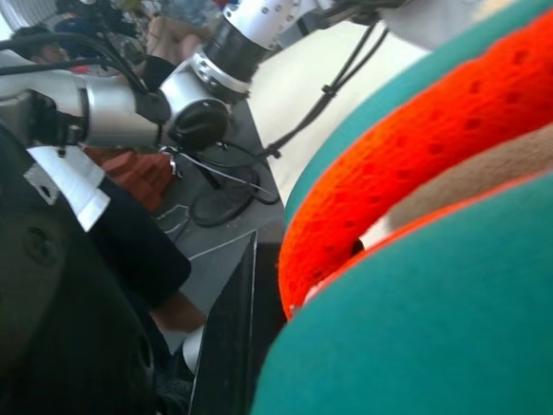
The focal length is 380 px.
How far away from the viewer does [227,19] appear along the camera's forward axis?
1.088 feet

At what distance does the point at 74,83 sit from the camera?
32.3cm

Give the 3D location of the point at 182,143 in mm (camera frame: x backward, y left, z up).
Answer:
(-374, 94, 64)

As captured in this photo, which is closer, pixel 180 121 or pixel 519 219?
pixel 519 219

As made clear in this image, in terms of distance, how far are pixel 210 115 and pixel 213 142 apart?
0.106 feet

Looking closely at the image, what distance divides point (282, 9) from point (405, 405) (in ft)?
1.115

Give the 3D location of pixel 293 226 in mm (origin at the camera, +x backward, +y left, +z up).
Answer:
(-63, -3, -3)

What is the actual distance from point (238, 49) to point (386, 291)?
1.091 ft

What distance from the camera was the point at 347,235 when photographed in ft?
0.207

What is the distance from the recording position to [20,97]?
0.930 feet

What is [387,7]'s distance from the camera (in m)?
0.261

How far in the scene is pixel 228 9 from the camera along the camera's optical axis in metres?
0.328

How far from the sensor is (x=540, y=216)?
0.047 meters

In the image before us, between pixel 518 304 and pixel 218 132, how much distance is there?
354 mm

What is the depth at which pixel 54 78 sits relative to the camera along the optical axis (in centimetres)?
31.2

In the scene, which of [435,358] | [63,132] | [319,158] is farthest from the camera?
[63,132]

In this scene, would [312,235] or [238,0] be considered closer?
[312,235]

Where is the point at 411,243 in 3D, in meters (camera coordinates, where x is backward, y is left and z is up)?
(-0.054, -0.019, -0.005)

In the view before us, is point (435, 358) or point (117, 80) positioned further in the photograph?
point (117, 80)

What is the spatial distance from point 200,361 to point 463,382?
0.042 m

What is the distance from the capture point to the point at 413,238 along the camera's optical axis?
0.054 meters

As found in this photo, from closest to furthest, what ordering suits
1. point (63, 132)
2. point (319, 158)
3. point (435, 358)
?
point (435, 358) < point (319, 158) < point (63, 132)

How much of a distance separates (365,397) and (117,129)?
34.8 centimetres
